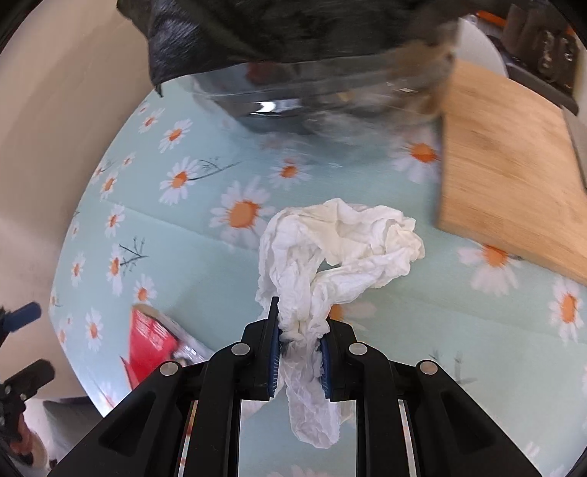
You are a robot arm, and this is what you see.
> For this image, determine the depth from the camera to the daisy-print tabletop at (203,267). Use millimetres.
about 186mm
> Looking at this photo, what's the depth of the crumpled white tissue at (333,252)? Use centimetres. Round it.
about 10cm
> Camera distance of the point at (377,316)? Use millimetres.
about 138mm
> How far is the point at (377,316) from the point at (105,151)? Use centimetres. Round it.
about 61cm
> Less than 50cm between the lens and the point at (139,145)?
yes
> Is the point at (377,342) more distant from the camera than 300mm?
no
